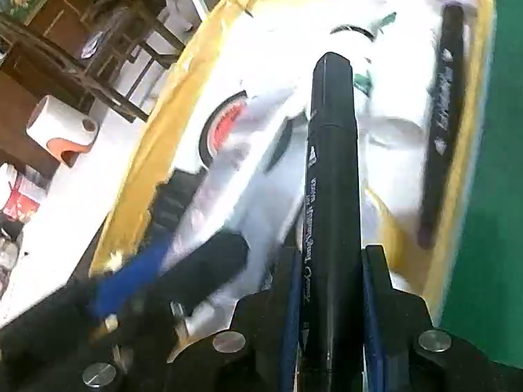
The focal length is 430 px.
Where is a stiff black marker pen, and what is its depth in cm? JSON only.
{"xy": [331, 240], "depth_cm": 10.5}
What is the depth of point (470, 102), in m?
0.162
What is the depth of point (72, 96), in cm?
235.8
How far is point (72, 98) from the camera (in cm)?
235.9
